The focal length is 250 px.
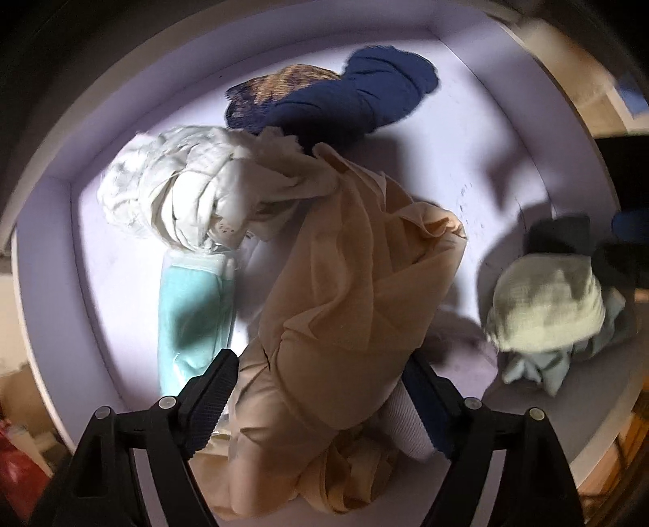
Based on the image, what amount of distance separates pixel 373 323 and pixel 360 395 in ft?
0.093

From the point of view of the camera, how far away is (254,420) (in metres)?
0.082

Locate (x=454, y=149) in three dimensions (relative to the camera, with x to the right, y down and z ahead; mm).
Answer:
(93, -91, 138)

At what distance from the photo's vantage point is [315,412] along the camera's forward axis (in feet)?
0.272

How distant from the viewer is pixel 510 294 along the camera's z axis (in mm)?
100

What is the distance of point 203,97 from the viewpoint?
14.5 cm

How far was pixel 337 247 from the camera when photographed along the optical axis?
0.086m

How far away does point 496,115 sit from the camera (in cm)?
13.6

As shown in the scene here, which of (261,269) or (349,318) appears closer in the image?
(349,318)

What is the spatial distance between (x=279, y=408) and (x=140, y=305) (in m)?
0.133

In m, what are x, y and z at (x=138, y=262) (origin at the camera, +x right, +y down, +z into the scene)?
(-0.130, -0.013, 0.146)

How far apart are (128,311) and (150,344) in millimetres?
31

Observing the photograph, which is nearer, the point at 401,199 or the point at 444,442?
the point at 444,442

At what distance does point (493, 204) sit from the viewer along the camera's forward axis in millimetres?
139

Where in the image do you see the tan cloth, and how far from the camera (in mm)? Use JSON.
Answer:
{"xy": [348, 292], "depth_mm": 83}

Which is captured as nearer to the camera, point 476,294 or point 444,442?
point 444,442

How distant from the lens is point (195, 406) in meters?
0.065

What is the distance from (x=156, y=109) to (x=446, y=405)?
274 mm
